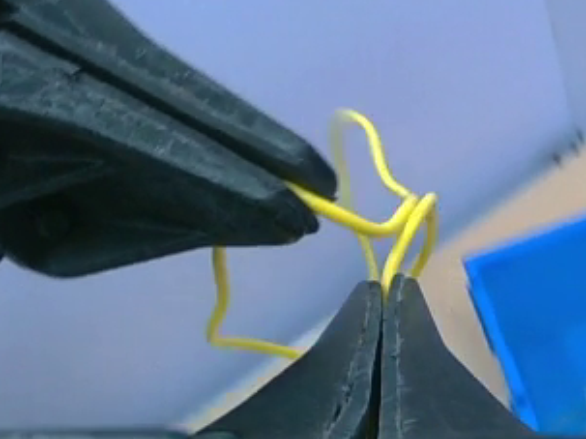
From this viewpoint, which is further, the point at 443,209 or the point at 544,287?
the point at 443,209

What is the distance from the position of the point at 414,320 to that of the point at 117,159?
67mm

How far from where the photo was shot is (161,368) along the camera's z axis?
84.5cm

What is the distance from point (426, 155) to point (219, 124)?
0.74 metres

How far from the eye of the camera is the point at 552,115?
90.2 centimetres

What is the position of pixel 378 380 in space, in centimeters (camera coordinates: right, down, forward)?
(1.1, 2.0, 9.7)

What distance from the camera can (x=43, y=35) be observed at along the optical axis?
0.14m

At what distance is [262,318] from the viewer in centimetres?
86.4

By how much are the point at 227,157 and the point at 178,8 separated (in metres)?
0.58

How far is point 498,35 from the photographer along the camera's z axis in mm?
822

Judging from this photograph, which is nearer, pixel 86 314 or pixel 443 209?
pixel 86 314

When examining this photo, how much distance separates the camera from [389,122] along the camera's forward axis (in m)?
0.82

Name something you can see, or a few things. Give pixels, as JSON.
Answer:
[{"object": "thin yellow cable", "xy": [395, 213]}]

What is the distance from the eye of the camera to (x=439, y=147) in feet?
2.81

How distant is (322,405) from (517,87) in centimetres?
83.8

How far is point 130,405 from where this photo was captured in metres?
0.85

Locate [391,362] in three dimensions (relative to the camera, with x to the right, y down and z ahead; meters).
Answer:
(0.013, 0.019, 0.099)

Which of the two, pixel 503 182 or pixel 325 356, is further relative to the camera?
pixel 503 182
